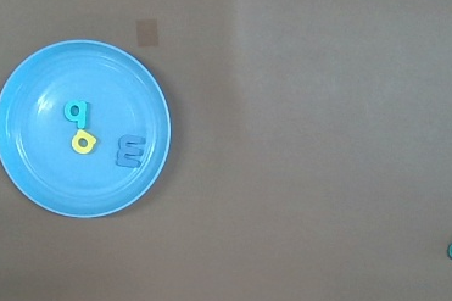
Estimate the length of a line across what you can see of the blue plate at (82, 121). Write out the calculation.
Physical span ~ 19.9 cm
Edges: (82, 40), (82, 217)
Apparent span = 217 - 40 = 177 px
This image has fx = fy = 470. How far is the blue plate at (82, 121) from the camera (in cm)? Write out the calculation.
Depth = focal length * physical span / apparent span = 470 * 19.9 / 177 = 52.8 cm
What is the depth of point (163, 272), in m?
0.580
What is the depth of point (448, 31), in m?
0.540
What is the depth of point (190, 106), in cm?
55.2
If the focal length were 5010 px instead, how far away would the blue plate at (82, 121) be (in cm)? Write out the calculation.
Depth = focal length * physical span / apparent span = 5010 * 19.9 / 177 = 563.3 cm
